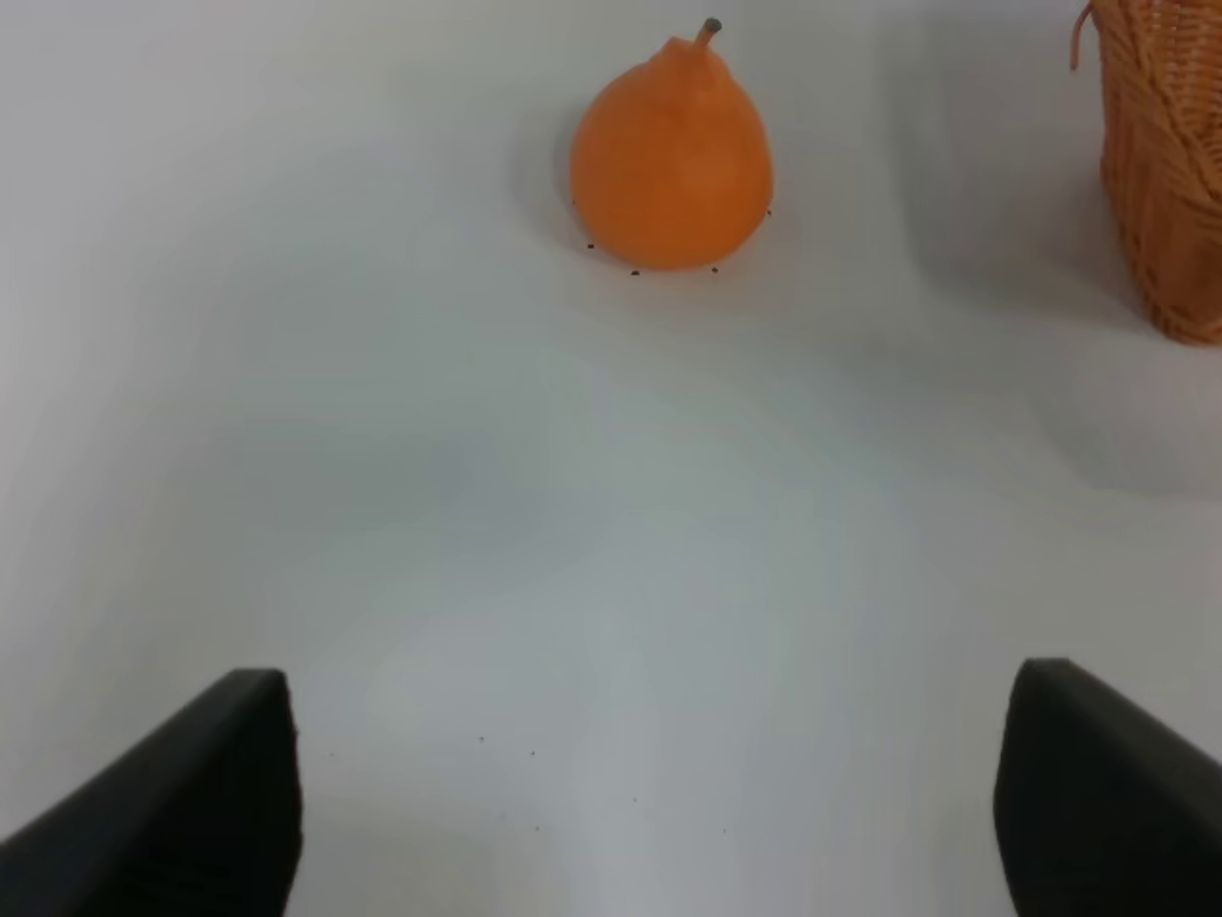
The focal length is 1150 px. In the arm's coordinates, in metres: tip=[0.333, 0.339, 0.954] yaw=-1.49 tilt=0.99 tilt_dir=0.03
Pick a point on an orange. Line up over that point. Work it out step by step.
Orange: at (671, 155)
Going straight down, the gripper lands: below the picture
Error right in the picture ≈ 0.032 m
Error up in the picture ≈ 0.296 m
Picture right, in the arm's axes = (cos(yaw), sin(yaw)) = (cos(-1.49), sin(-1.49)) = (0.081, -0.997)
Picture up, in the arm's axes = (-sin(yaw), cos(yaw)) = (0.997, 0.081)
Move = error right × picture right + error up × picture up = 0.032 × (0.081, -0.997) + 0.296 × (0.997, 0.081) = (0.298, -0.008) m
New position = tip + move = (0.333, 0.339) + (0.298, -0.008) = (0.631, 0.331) m
Distance to move = √(0.298² + (-0.008)²) = 0.298 m
Lined up before the move (within 0.02 m)? 0.298 ≥ 0.02, so no
